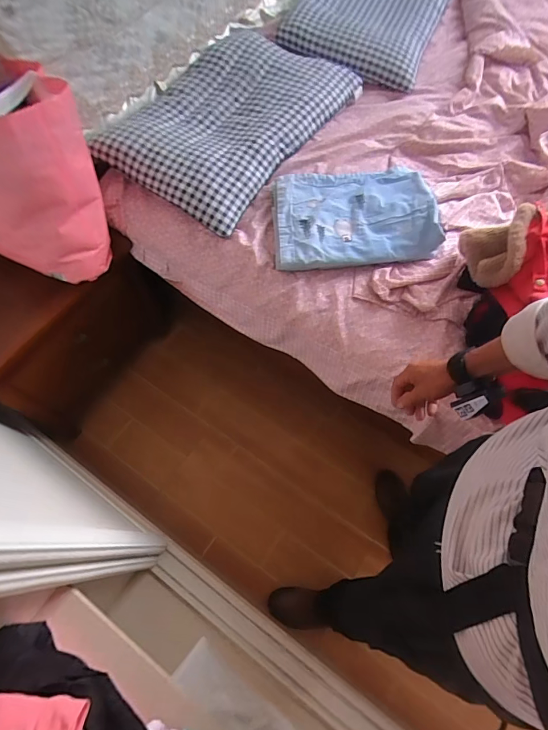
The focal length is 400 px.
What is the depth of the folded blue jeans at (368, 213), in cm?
92.8
